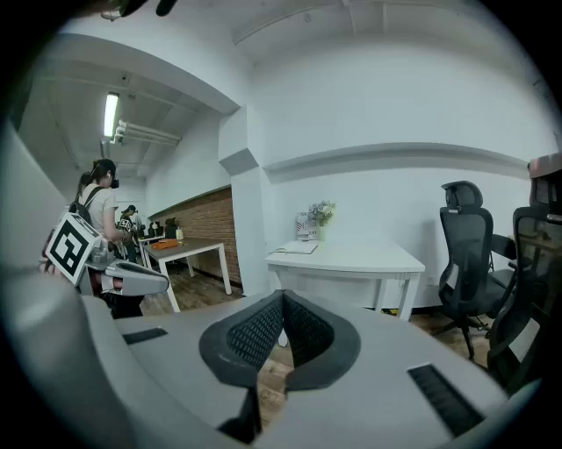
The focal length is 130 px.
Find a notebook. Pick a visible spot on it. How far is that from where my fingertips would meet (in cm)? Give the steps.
Where the fingertips would meet: at (274, 286), depth ≈ 10.7 cm
Notebook: at (295, 246), depth ≈ 92.5 cm
Ahead = object depth - fingertip depth = 92.5 - 10.7 = 81.8 cm
Right of the fingertips ≈ 9.5 cm
Down from the fingertips ≈ 10.6 cm
Distance = √(ahead² + right² + down²) = √(81.8² + 9.5² + 10.6²) = 83.0 cm
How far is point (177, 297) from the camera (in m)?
1.454
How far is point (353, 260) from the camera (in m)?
0.593
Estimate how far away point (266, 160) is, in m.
1.179
